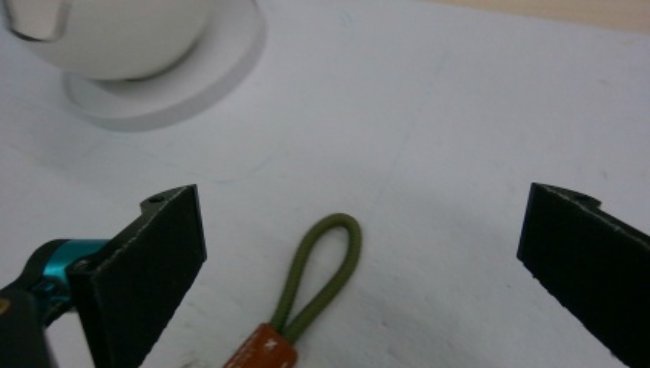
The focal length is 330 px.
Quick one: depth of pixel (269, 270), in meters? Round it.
0.17 m
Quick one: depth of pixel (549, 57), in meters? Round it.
0.21 m
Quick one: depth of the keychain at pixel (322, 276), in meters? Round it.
0.16 m
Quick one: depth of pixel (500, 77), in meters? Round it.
0.20 m
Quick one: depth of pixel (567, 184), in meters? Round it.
0.16 m
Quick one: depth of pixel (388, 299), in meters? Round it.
0.15 m
